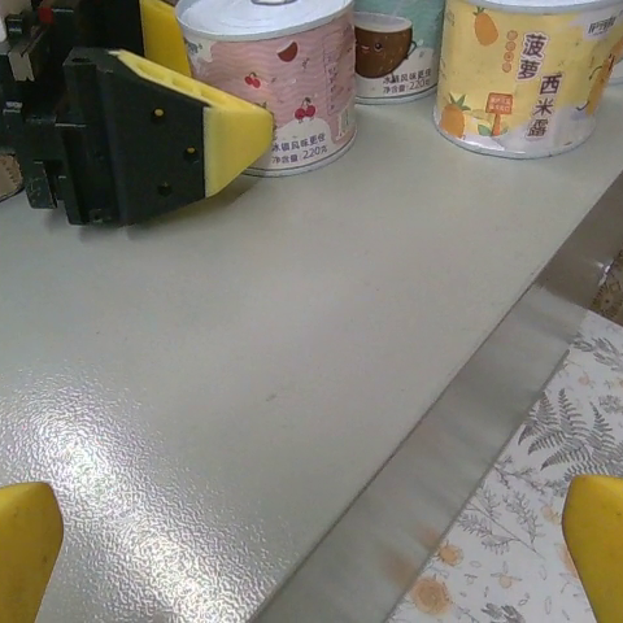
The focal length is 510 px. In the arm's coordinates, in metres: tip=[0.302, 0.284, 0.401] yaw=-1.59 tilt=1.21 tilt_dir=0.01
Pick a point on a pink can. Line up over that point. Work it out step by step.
Pink can: pixel (283, 72)
Going straight down, the gripper lands at: (322, 571)
Error right in the image ≈ -0.007 m
Error up in the image ≈ 0.164 m
Image right, in the arm's axes = (cos(yaw), sin(yaw)) = (cos(-1.59), sin(-1.59)) = (-0.019, -1.000)
Image up, in the arm's axes = (-sin(yaw), cos(yaw)) = (1.000, -0.019)
Move = error right * image right + error up * image up = -0.007 * (-0.019, -1.000) + 0.164 * (1.000, -0.019) = (0.164, 0.004) m
Target = tip + move = (0.302, 0.284) + (0.164, 0.004) = (0.466, 0.288) m
Length of the move = sqrt(0.164^2 + 0.004^2) = 0.164 m
Lined up to begin with (within 0.02 m)? 0.164 >= 0.02, so no
